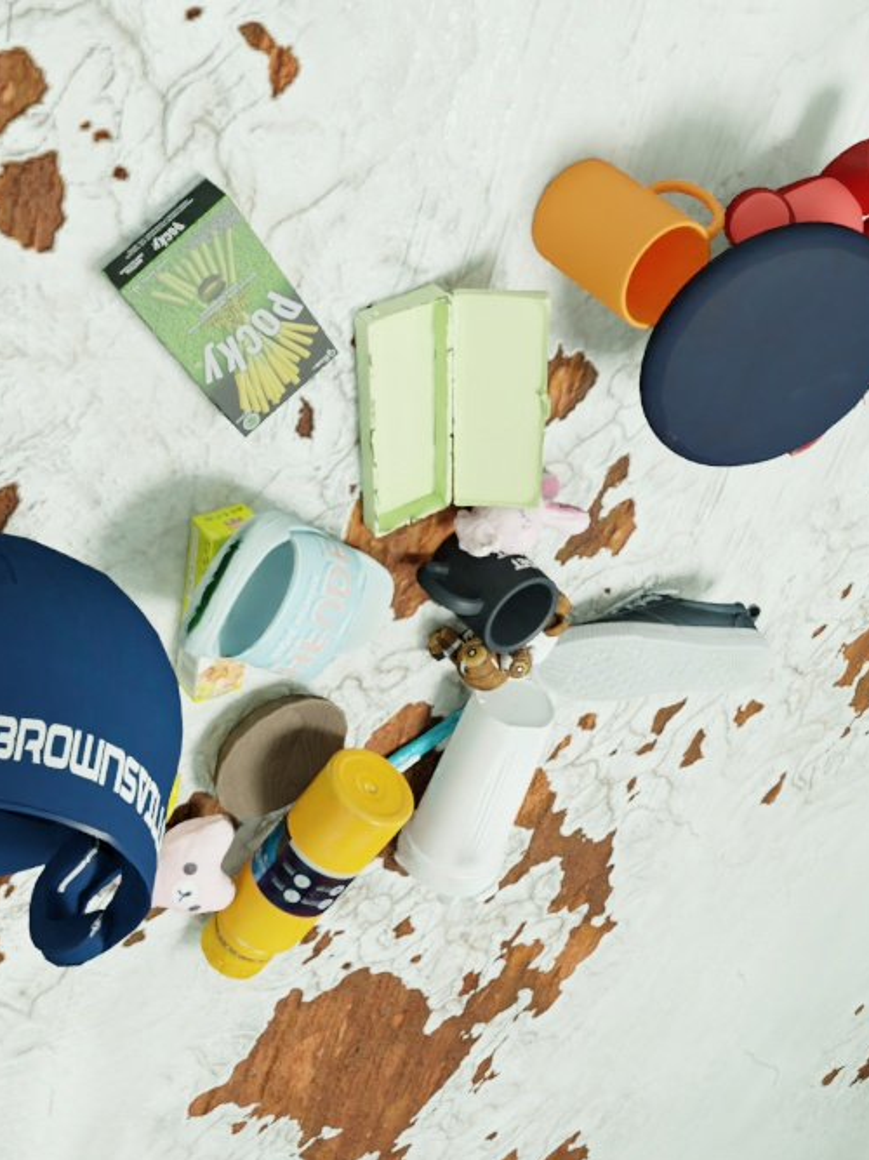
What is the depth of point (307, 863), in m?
1.244
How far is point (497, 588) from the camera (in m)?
1.185
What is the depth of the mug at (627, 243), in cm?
107.2
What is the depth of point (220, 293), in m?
0.931
